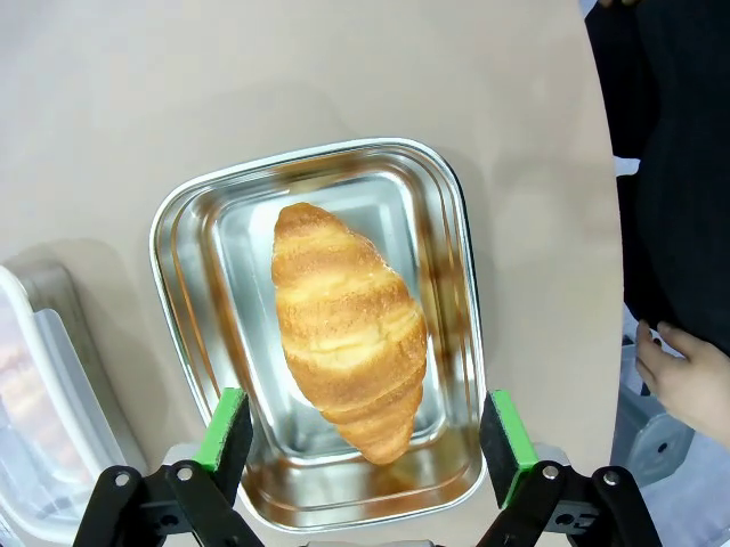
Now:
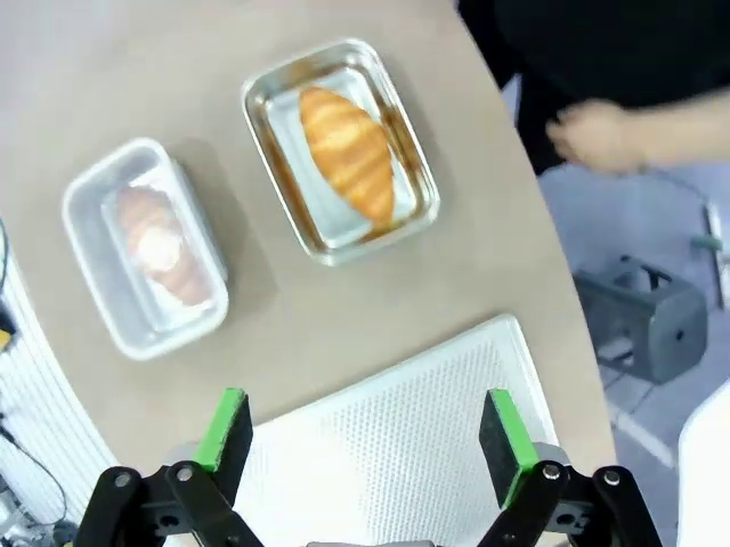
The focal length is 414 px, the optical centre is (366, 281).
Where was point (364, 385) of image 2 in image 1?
out of view
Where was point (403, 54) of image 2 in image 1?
[499, 158]
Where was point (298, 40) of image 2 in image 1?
[305, 78]
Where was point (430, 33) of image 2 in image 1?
[556, 129]
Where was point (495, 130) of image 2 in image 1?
[598, 326]
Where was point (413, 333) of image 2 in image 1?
out of view
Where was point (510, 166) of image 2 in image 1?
[595, 382]
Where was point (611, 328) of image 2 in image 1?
hidden
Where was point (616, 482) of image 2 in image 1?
on the gripper
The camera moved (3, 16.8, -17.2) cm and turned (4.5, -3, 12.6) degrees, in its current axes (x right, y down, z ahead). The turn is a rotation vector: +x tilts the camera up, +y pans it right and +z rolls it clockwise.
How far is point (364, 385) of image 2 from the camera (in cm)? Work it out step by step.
Match in image 1: out of view, so can't triangulate
Estimated depth ≈ 42.9 cm
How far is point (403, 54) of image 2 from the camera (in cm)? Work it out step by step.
Match in image 1: (499, 158)
Lens distortion: too large to triangulate
Estimated depth ≈ 37.8 cm
